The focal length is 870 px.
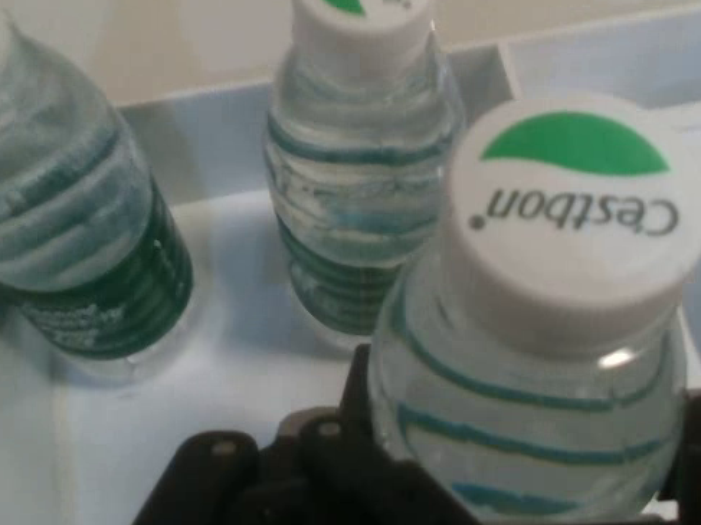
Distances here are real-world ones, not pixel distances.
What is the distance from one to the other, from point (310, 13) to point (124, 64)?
252 mm

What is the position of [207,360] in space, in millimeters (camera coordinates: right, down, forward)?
(-57, 39, 349)

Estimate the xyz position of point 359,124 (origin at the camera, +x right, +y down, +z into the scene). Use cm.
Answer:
(0.2, -3.4, 21.5)

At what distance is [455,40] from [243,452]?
12.68 inches

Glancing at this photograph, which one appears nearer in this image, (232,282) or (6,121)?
(6,121)

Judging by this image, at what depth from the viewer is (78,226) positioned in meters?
0.242

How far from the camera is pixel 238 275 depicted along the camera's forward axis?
0.364m

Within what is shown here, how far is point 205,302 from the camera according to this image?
1.179 ft

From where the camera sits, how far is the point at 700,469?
0.119 m

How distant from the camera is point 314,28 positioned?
7.41 inches

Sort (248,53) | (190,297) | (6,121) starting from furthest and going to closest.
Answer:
(248,53) > (190,297) > (6,121)

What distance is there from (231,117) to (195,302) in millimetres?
79

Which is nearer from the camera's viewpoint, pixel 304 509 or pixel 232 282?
pixel 304 509

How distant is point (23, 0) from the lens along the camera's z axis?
430mm

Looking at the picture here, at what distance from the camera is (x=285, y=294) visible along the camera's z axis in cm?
36.0

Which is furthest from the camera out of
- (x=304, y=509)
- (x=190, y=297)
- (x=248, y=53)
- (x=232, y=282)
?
(x=248, y=53)

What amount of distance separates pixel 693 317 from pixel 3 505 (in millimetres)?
225

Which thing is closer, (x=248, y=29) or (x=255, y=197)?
(x=255, y=197)

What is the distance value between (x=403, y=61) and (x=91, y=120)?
8.9 cm

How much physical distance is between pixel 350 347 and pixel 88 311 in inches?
4.16

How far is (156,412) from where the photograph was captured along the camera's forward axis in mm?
341

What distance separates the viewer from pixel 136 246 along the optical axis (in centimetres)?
26.6

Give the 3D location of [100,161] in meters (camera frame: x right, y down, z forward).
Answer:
(-0.068, -0.028, 0.236)
